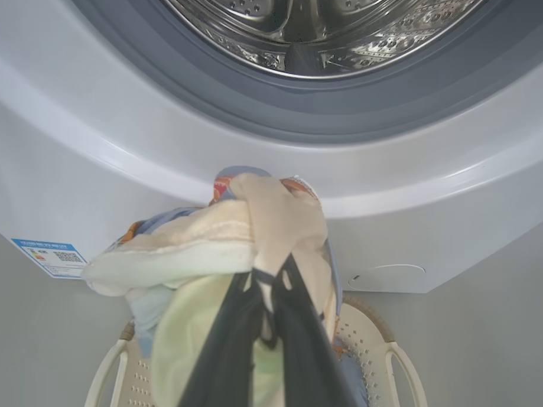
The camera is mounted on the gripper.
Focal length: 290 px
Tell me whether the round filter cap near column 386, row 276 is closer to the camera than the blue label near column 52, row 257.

no

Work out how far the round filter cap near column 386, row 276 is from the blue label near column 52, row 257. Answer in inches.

17.3 inches

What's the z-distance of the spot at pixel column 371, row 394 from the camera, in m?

0.322 meters

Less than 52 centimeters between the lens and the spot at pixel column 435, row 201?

yes

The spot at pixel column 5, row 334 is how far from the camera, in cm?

36.5 centimeters

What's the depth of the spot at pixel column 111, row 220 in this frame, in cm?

27.9 centimeters

